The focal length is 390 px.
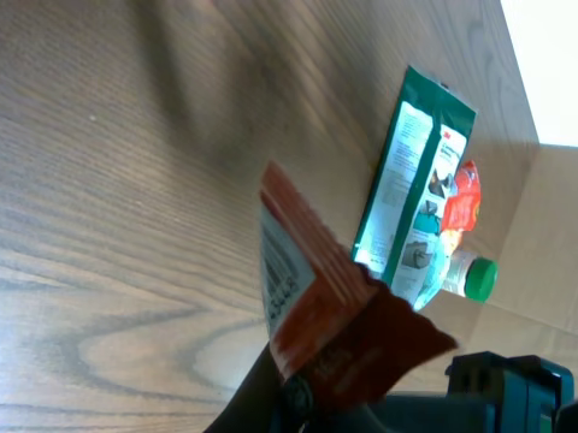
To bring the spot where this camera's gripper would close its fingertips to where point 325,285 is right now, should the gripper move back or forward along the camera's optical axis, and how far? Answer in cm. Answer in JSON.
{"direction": "back", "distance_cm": 2.6}

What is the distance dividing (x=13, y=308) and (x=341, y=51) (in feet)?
1.041

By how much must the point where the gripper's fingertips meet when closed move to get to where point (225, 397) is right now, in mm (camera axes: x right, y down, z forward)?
(-58, 132, 262)

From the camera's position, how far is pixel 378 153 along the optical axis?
0.444 meters

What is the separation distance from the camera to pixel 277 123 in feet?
1.053

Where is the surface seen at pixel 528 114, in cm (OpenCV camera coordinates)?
(51.5, -21.9, 83.2)

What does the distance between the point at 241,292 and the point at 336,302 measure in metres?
0.282

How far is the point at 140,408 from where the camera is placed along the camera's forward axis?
29.2 centimetres

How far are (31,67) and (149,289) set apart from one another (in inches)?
5.95

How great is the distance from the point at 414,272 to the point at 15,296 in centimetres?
43.0

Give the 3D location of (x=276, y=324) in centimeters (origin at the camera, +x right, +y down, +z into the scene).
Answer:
(-0.2, 2.0, 7.4)

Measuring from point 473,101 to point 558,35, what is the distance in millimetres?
178

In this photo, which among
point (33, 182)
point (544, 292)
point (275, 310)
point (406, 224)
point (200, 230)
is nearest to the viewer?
point (275, 310)

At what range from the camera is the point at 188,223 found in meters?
0.283

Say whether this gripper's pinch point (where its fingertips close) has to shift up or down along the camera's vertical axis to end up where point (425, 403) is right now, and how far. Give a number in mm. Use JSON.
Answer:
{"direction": "down", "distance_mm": 26}

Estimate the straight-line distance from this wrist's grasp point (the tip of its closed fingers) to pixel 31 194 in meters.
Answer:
0.183

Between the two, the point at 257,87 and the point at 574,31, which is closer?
the point at 257,87

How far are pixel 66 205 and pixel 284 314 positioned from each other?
0.196m

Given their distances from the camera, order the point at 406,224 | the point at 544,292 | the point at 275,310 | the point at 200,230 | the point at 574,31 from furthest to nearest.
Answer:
the point at 544,292
the point at 574,31
the point at 406,224
the point at 200,230
the point at 275,310

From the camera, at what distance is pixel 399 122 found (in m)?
0.443

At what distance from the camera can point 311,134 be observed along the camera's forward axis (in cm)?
35.5

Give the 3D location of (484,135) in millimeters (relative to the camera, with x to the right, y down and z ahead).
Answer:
(341, -142, 675)

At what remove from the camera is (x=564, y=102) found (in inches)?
30.37

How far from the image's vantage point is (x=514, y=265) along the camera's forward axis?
90.9cm

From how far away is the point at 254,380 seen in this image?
0.070 meters

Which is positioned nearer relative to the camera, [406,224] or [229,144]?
[229,144]

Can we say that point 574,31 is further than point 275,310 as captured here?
Yes
